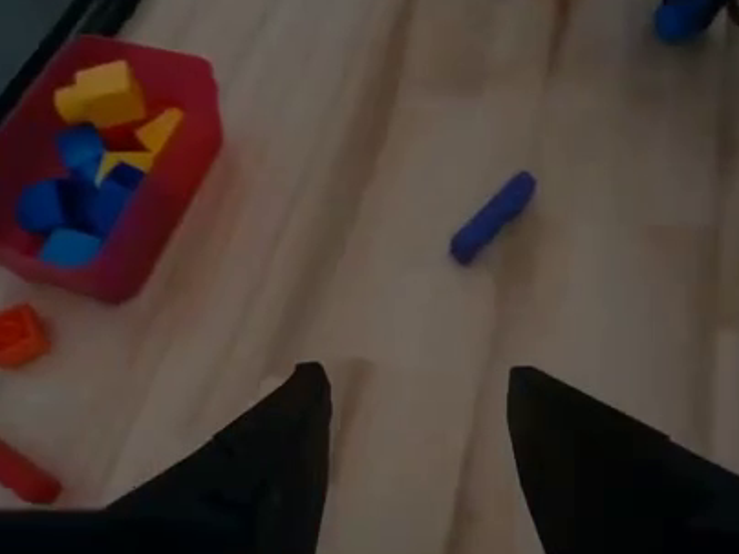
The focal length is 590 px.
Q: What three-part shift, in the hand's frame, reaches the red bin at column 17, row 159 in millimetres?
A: Left: 268 millimeters; up: 3 millimeters; forward: 334 millimeters.
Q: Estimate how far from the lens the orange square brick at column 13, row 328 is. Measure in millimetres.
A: 391 millimeters.
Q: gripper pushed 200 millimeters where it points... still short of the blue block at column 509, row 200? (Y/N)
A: Y.
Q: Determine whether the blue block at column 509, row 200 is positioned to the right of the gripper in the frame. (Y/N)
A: Y.
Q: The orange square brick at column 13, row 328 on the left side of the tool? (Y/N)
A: Y.
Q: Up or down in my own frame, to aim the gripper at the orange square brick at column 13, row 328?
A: Down.
